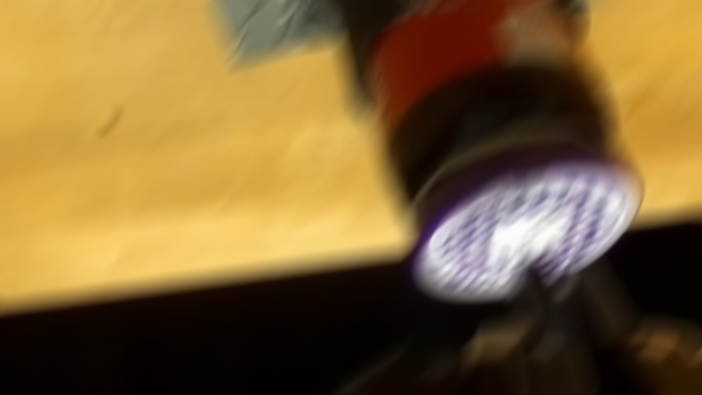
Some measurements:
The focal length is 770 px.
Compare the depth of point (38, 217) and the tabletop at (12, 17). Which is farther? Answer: point (38, 217)
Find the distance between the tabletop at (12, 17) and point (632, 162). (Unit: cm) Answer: 33.1 cm
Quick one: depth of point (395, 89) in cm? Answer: 21.9 cm
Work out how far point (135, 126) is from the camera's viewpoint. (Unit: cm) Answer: 35.0 cm
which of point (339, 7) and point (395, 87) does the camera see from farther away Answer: point (339, 7)
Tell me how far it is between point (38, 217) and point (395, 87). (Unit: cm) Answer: 24.3 cm
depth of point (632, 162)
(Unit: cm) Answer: 44.6 cm
